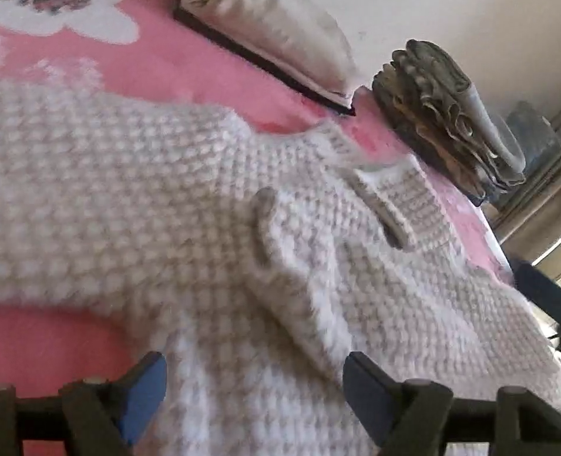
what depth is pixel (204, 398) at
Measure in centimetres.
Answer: 18.2 centimetres
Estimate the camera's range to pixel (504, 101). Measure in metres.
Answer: 1.612 metres
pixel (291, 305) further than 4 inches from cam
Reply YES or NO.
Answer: YES
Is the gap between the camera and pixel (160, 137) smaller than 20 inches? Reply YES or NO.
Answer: YES
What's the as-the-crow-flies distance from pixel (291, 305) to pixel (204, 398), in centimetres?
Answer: 6.6 centimetres
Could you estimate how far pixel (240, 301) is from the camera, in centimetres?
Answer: 22.6 centimetres
